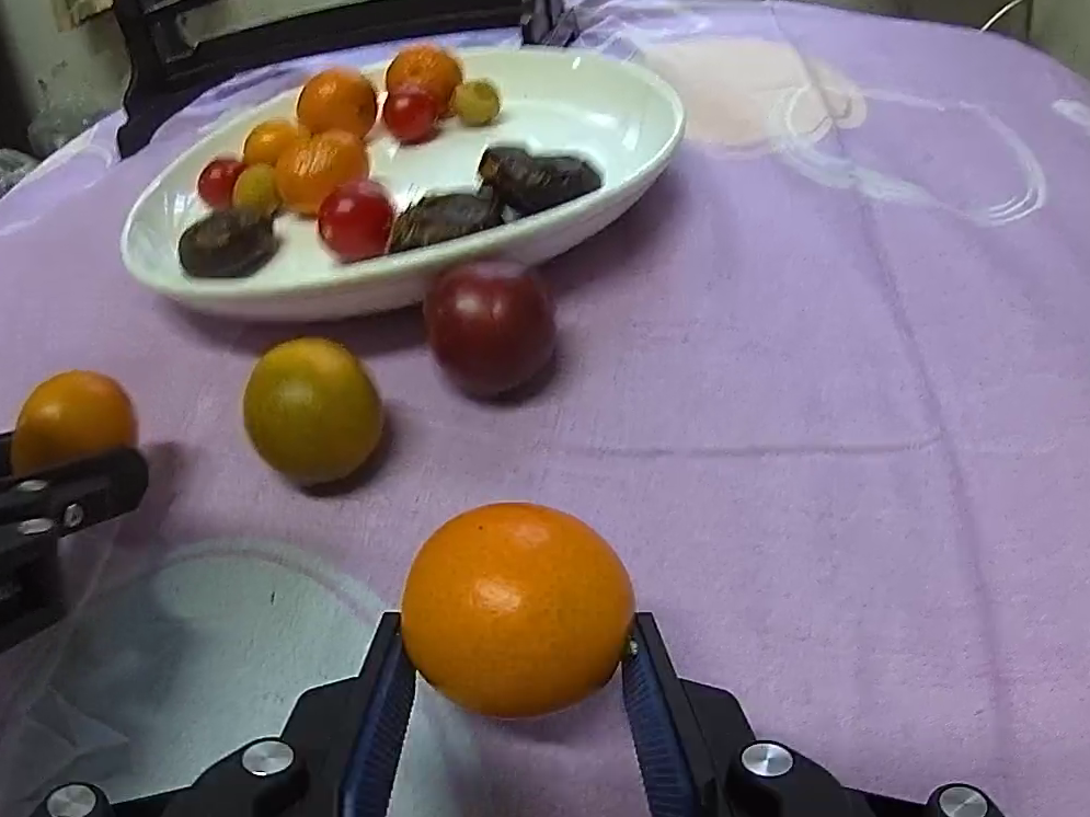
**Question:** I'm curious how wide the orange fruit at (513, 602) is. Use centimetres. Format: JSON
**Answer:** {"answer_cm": 3.7}

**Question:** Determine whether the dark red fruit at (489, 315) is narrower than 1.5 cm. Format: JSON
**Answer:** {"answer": false}

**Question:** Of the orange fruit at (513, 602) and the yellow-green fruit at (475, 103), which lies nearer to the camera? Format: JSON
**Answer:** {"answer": "orange fruit"}

